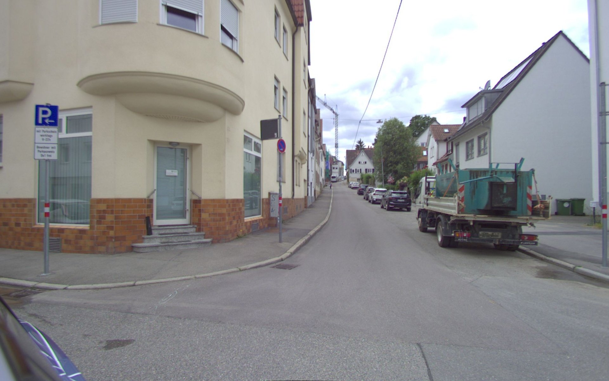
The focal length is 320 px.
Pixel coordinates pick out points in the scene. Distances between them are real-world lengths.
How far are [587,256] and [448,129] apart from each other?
3144cm

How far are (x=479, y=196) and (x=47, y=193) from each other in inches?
452

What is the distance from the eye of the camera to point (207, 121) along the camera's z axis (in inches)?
339

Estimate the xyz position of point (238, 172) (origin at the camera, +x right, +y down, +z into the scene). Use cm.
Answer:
(-191, -51, 986)

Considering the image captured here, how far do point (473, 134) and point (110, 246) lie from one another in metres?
24.5

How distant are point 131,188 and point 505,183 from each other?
29.4 feet

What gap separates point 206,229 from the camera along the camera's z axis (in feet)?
28.0

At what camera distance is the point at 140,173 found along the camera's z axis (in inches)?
307

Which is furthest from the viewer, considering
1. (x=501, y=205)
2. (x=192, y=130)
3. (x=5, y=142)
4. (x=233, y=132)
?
(x=5, y=142)

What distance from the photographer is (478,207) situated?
317 inches

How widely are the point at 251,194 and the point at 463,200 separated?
729 centimetres

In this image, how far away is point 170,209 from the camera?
862 centimetres

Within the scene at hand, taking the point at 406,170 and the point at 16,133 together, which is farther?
the point at 406,170

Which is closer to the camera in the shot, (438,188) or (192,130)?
(192,130)

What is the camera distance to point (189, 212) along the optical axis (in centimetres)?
871

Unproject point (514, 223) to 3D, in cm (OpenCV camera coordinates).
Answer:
(542, 84, 801)

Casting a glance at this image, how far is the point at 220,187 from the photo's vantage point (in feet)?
28.8

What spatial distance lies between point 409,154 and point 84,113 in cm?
4363

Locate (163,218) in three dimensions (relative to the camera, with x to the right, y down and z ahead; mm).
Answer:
(-3629, 753, 8457)

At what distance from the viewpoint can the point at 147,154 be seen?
7.98 metres

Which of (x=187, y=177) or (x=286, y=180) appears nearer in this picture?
(x=187, y=177)

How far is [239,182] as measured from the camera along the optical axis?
990 cm

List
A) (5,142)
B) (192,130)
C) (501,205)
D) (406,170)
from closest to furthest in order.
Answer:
(501,205) → (192,130) → (5,142) → (406,170)
